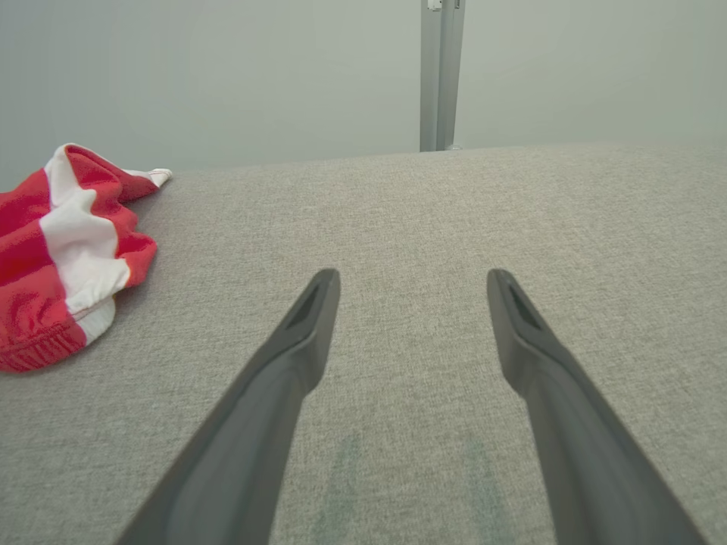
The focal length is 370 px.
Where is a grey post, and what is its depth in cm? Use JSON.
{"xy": [440, 76], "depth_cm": 54.0}
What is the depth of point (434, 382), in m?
0.162
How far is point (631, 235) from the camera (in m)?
0.241
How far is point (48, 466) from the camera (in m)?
0.134
